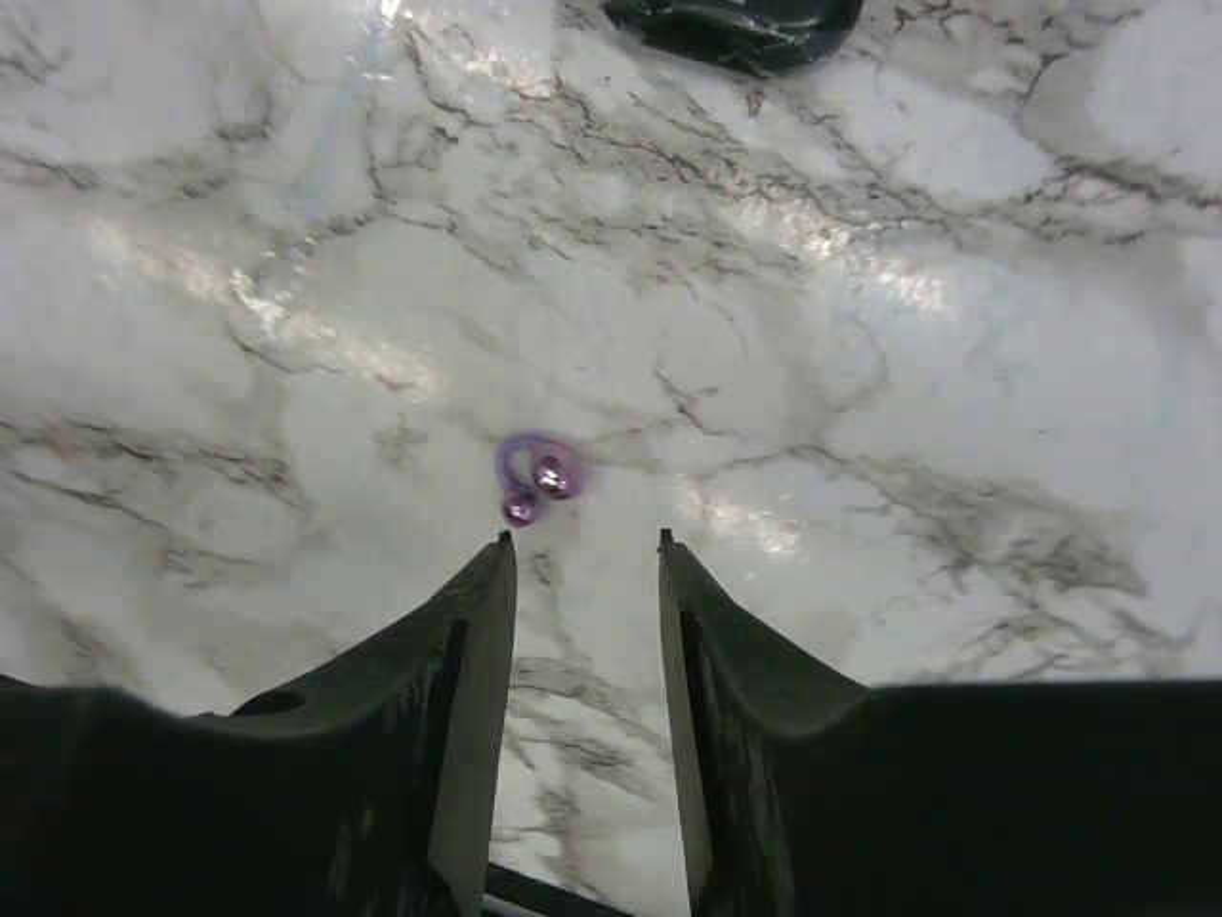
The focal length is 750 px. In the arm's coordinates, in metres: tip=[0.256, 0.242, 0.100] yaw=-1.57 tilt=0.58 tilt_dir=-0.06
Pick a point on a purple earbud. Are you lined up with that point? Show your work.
Purple earbud: at (558, 476)
Where the gripper would land: (585, 445)
Offset right in the picture: about -0.009 m
Offset up in the picture: about -0.010 m
Picture right, in the arm's axes = (cos(yaw), sin(yaw)) = (cos(-1.57), sin(-1.57)) = (0.001, -1.000)
Picture up, in the arm's axes = (-sin(yaw), cos(yaw)) = (1.000, 0.001)
Move = offset right * picture right + offset up * picture up = -0.009 * (0.001, -1.000) + (-0.010) * (1.000, 0.001) = (-0.010, 0.009) m
Goal = tip + move = (0.256, 0.242) + (-0.010, 0.009) = (0.246, 0.251) m
Length of the move = sqrt((-0.010)^2 + 0.009^2) = 0.013 m
Lined up (within 0.02 m)? 0.013 < 0.02, so yes
